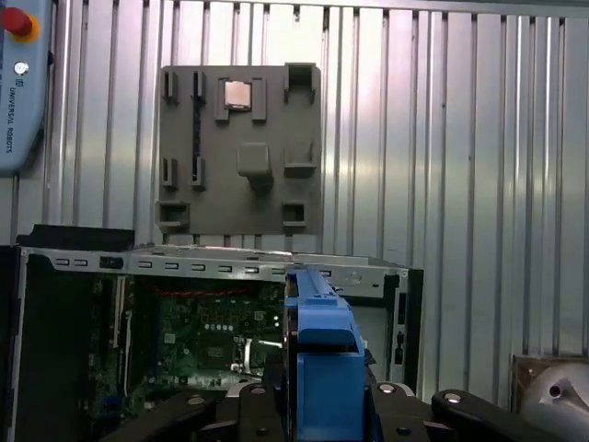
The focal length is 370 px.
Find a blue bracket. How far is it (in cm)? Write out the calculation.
Position in the image: (329, 358)
Edges: (297, 357), (362, 351)
Size in pixels = sqrt((362 - 297)**2 + (357 - 351)**2) = 65 px
Real size ~ 2.0 cm
Distance from the camera = focal length * real size / size in pixels = 370 * 2.0 / 65 = 11.4 cm
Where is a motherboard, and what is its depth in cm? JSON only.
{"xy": [168, 335], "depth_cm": 45.3}
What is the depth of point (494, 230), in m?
0.482
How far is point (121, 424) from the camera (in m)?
0.445
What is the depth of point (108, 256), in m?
0.300
